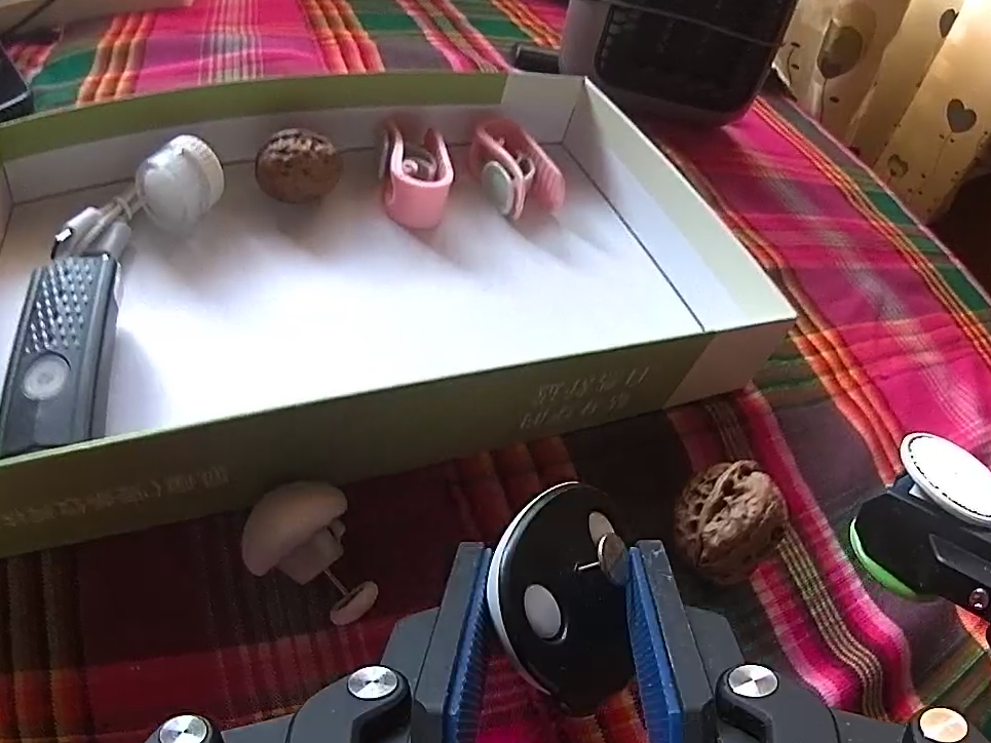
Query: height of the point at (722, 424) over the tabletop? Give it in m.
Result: It's 0.00 m up.
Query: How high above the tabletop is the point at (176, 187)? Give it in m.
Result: Its height is 0.02 m.
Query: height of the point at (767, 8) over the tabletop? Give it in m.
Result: It's 0.09 m up.
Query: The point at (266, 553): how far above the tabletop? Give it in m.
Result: It's 0.02 m up.
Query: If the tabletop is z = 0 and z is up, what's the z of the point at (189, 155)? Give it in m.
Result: It's 0.03 m up.
